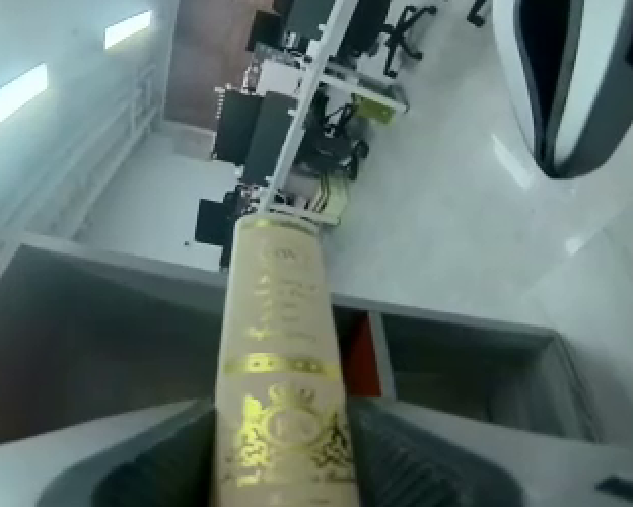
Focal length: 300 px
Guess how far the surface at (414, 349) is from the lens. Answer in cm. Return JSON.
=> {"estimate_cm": 31}
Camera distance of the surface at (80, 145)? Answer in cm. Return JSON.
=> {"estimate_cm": 255}
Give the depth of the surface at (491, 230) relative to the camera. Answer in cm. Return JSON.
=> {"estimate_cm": 134}
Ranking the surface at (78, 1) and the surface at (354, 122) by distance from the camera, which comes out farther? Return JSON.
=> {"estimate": "surface at (354, 122)"}
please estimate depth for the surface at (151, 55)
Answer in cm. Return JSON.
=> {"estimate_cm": 372}
